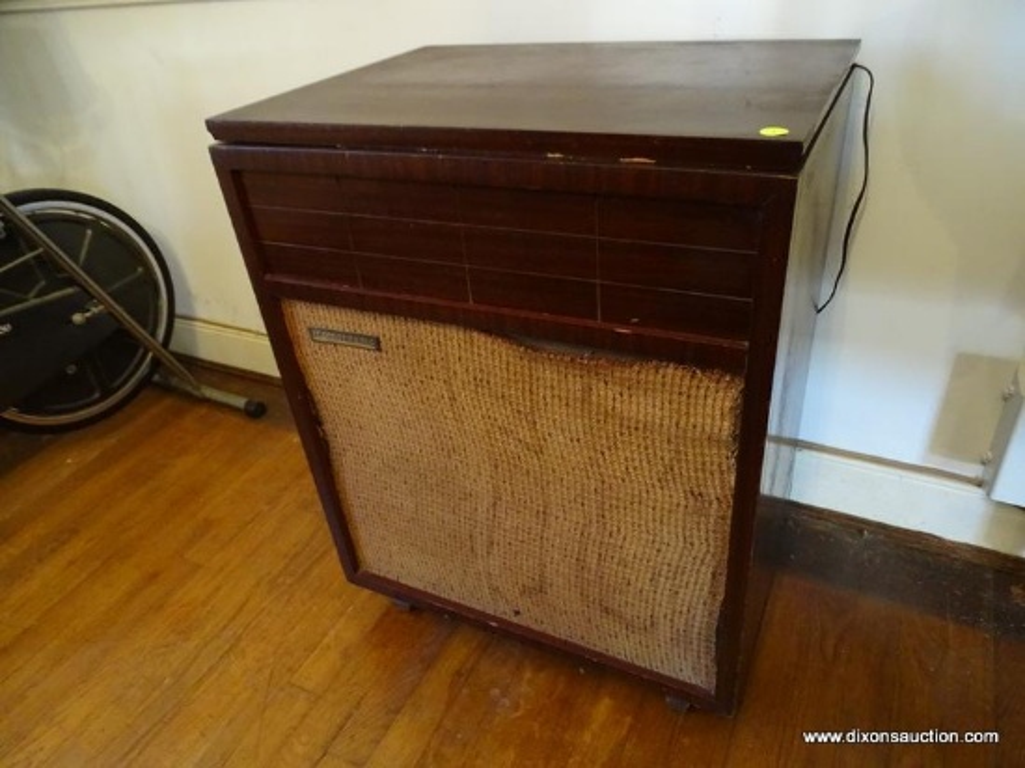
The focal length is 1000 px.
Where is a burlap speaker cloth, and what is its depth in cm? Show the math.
Location: (533, 481)
Edges: (299, 358), (724, 575)
Size in pixels = √((724 − 299)² + (575 − 358)²) = 477 px
Physical size ≈ 51.1 cm
Depth = focal length × physical size / size in pixels = 1000 × 51.1 / 477 = 107.1 cm
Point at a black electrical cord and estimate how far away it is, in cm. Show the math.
Location: (860, 192)
Edges: (819, 314), (871, 71)
Size in pixels = √((871 − 819)² + (314 − 71)²) = 249 px
Physical size ≈ 30.2 cm
Depth = focal length × physical size / size in pixels = 1000 × 30.2 / 249 = 121.3 cm
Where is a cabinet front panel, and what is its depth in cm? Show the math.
Location: (517, 250)
Edges: (252, 220), (755, 276)
Size in pixels = √((755 − 252)² + (276 − 220)²) = 506 px
Physical size ≈ 46.0 cm
Depth = focal length × physical size / size in pixels = 1000 × 46.0 / 506 = 90.9 cm
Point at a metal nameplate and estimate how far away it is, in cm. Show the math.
Location: (345, 338)
Edges: (310, 332), (379, 343)
Size in pixels = √((379 − 310)² + (343 − 332)²) = 70 px
Physical size ≈ 7.4 cm
Depth = focal length × physical size / size in pixels = 1000 × 7.4 / 70 = 105.7 cm
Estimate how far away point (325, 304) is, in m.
1.051
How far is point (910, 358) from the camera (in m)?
1.291
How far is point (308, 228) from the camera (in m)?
1.006
